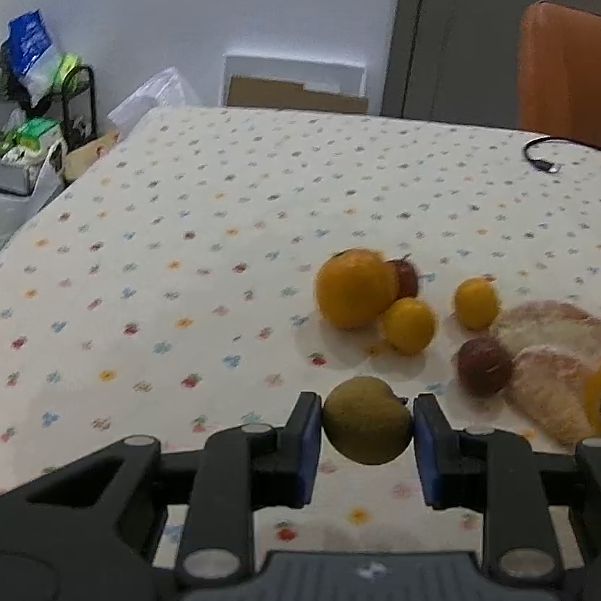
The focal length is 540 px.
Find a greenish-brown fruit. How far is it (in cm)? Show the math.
Position in the image: (367, 419)
Edges: (340, 453), (393, 391)
Size in the image = sqrt((393 - 340)^2 + (453 - 391)^2) = 82 px
Actual size: about 2.2 cm
Distance = focal length * actual size / size in the image = 540 * 2.2 / 82 = 14.5 cm
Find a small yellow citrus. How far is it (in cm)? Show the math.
Position in the image: (409, 325)
Edges: (389, 346), (429, 306)
Size in the image = sqrt((429 - 389)^2 + (346 - 306)^2) = 57 px
Actual size: about 2.5 cm
Distance = focal length * actual size / size in the image = 540 * 2.5 / 57 = 23.7 cm
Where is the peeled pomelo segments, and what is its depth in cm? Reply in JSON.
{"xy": [557, 357], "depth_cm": 22.9}
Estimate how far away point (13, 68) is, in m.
1.34
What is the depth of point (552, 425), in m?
0.21
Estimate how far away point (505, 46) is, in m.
1.60
